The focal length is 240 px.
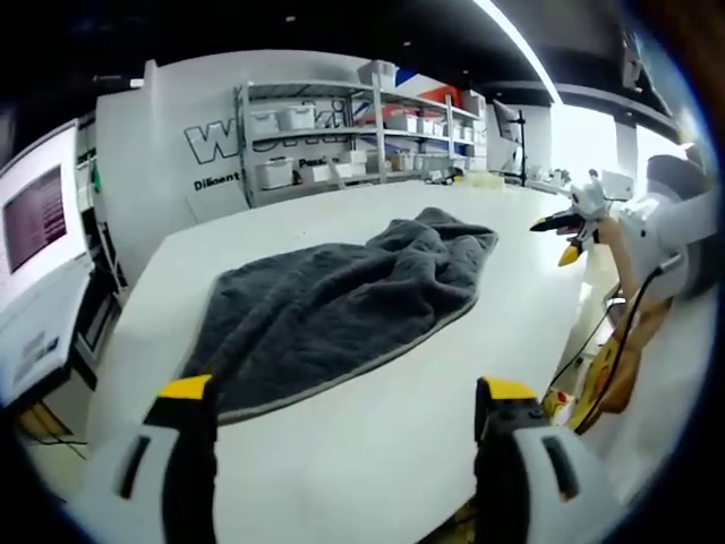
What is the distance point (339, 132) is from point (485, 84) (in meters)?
4.448

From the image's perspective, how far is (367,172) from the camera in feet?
9.492

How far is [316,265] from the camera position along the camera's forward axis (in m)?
0.364

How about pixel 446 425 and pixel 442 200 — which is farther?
pixel 442 200

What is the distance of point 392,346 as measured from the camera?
23.6 centimetres

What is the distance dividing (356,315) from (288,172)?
7.638ft

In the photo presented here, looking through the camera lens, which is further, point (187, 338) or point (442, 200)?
point (442, 200)

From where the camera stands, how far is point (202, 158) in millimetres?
2105

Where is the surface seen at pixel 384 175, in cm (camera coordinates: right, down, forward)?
(35.0, -120.7, 284.3)

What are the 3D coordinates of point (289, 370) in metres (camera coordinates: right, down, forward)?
(-0.065, 0.097, 0.209)

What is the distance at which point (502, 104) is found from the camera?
151.3cm

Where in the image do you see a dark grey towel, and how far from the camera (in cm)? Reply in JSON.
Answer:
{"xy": [341, 306], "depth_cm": 29.4}

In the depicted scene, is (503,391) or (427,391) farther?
(427,391)

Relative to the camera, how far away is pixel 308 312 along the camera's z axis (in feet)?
0.932

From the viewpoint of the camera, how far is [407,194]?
103.4cm

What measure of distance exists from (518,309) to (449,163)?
160.00 inches

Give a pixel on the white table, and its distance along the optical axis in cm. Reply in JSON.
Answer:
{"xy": [374, 453], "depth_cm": 14.1}

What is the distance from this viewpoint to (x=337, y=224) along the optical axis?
663 millimetres

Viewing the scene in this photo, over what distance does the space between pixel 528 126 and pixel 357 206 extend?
6034 millimetres
